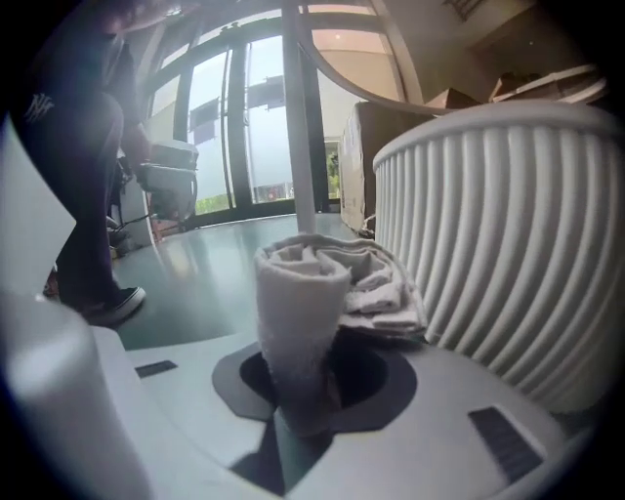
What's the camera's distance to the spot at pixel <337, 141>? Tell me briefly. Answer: The range from the camera to the spot at pixel <337, 141> is 4.1 ft.
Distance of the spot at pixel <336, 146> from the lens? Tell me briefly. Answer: Seen from the camera, the spot at pixel <336, 146> lies at a depth of 4.1 ft.
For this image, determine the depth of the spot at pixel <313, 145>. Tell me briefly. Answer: The camera is separated from the spot at pixel <313, 145> by 4.0 ft.
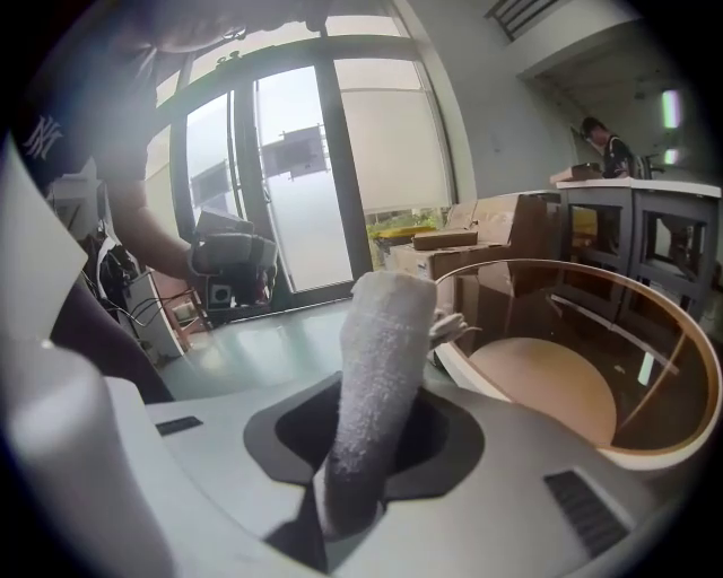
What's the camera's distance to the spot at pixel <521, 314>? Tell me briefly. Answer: The range from the camera to the spot at pixel <521, 314> is 1.7 ft.
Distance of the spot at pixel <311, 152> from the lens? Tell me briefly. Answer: Seen from the camera, the spot at pixel <311, 152> lies at a depth of 3.8 ft.
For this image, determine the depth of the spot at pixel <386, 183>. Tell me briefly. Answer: The camera is separated from the spot at pixel <386, 183> by 4.4 ft.
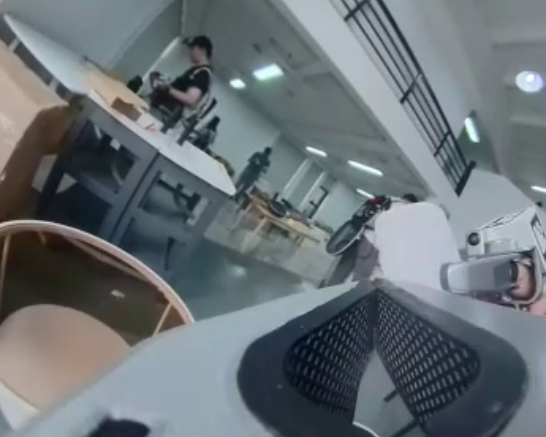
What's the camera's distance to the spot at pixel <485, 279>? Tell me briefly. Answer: The range from the camera to the spot at pixel <485, 279> is 0.5 ft.
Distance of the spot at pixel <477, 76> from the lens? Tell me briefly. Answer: Seen from the camera, the spot at pixel <477, 76> lies at a depth of 10.1 ft.
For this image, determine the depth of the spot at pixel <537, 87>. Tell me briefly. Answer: The camera is separated from the spot at pixel <537, 87> by 6.8 ft.
